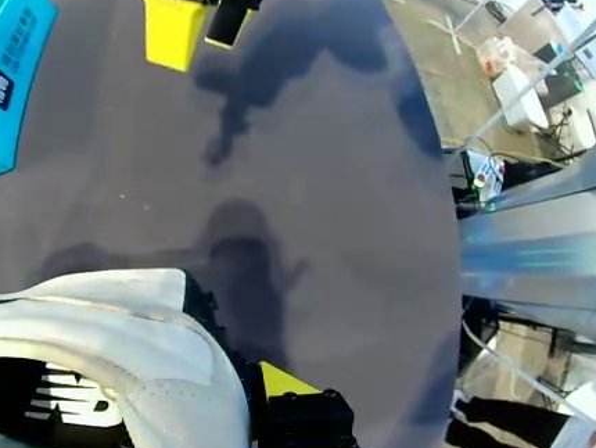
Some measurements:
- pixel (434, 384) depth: 36.1 cm.
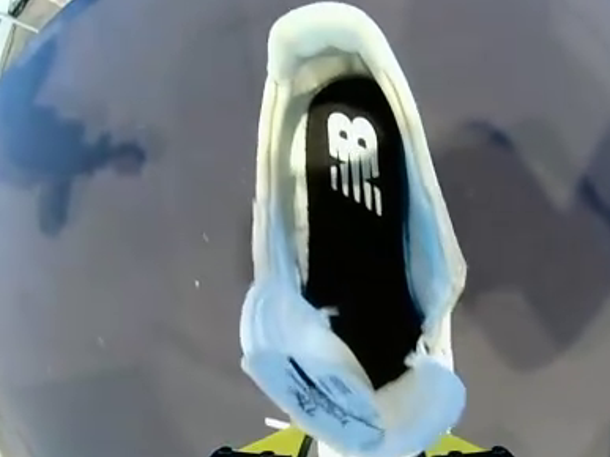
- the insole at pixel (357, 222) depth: 18.4 cm.
